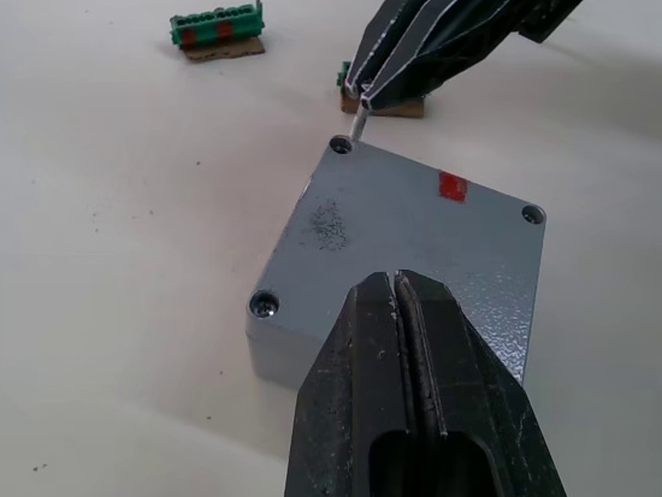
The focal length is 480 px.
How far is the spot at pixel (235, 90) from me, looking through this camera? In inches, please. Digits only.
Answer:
9.5
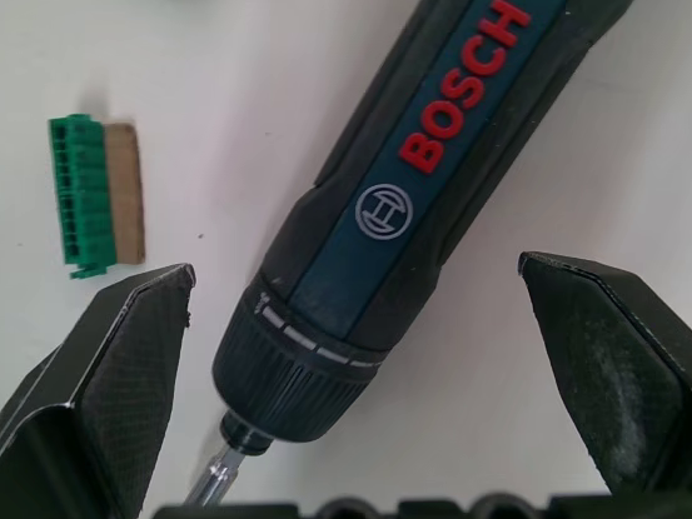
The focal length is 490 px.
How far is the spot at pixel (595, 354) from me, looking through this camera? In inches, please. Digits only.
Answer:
3.1
